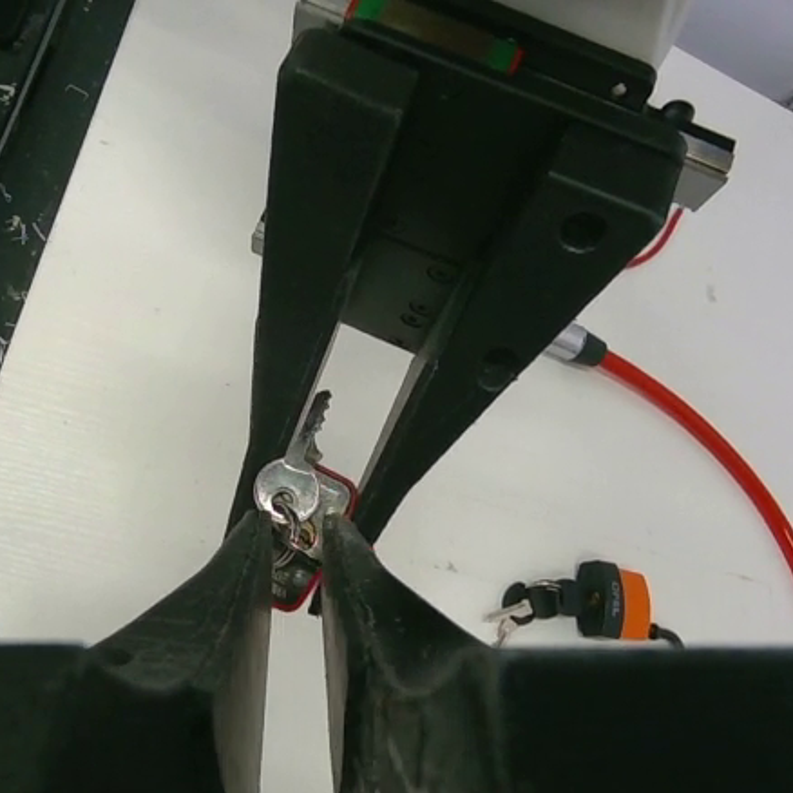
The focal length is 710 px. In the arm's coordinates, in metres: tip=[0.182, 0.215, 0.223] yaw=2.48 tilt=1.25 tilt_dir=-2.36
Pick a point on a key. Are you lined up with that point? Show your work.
Key: pixel (286, 475)
Where the gripper would land if lowered vertically: (286, 537)
Gap right in the picture ≈ 0.000 m
Gap up in the picture ≈ 0.014 m
Picture right, in the arm's axes = (cos(yaw), sin(yaw)) = (cos(2.48), sin(2.48)) = (-0.789, 0.614)
Picture up, in the arm's axes = (-sin(yaw), cos(yaw)) = (-0.614, -0.789)
Move = gap right * picture right + gap up * picture up = 0.000 * (-0.789, 0.614) + 0.014 * (-0.614, -0.789) = (-0.009, -0.011) m
New position = tip + move = (0.182, 0.215) + (-0.009, -0.011) = (0.173, 0.204) m
Distance to move = sqrt((-0.009)^2 + (-0.011)^2) = 0.014 m
Lined up (within 0.02 m)? 0.014 < 0.02, so yes
